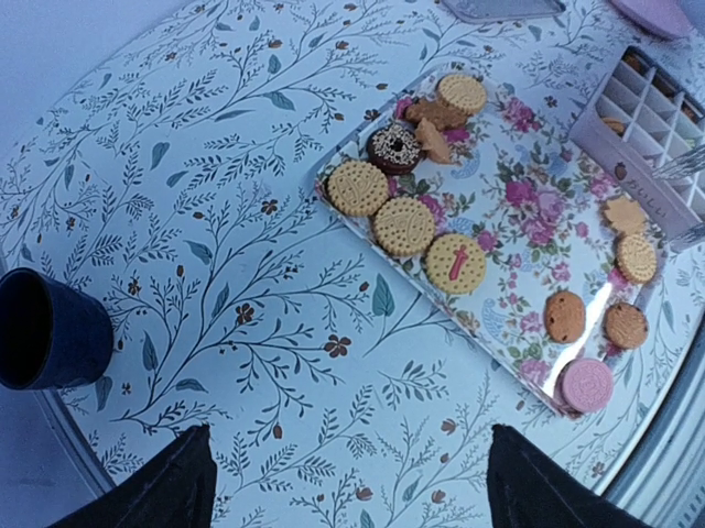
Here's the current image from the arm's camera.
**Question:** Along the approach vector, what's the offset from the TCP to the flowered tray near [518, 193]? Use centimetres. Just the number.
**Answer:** 23.8

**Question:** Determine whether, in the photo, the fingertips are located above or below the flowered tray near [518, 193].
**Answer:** below

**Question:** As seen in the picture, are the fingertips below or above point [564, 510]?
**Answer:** above

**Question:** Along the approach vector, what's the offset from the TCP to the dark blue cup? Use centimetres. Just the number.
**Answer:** 9.4

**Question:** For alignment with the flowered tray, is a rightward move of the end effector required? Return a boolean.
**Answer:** true

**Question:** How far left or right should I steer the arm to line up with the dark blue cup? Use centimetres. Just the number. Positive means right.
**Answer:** -19.8

